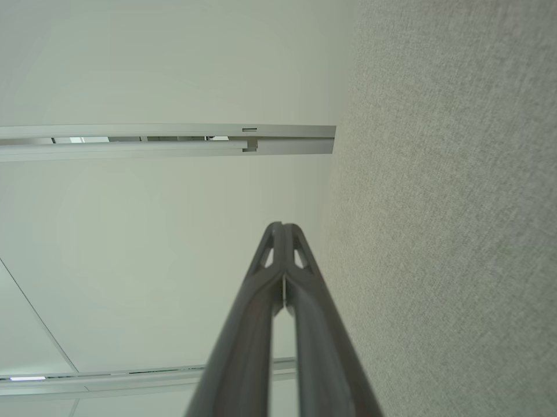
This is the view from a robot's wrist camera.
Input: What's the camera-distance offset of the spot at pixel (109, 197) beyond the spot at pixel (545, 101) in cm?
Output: 43.1
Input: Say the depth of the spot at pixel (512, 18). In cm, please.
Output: 13.8
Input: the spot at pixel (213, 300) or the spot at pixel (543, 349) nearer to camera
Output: spot at pixel (543, 349)
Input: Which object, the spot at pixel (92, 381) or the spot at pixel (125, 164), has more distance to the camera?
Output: spot at pixel (92, 381)
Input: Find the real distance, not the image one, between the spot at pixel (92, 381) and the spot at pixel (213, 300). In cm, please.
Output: 53.9
